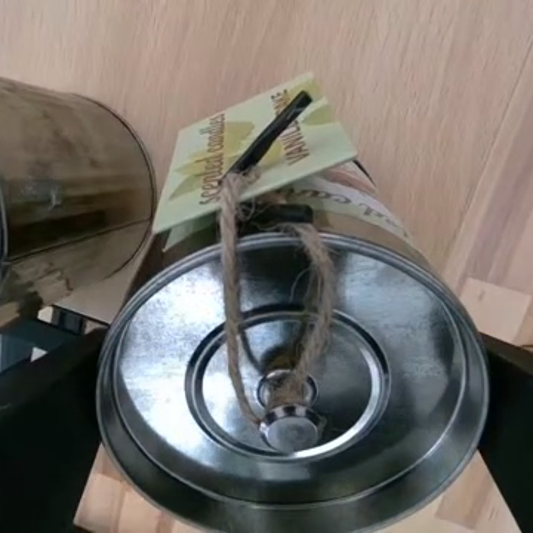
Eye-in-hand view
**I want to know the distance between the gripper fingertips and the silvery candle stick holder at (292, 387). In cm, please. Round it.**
3 centimetres

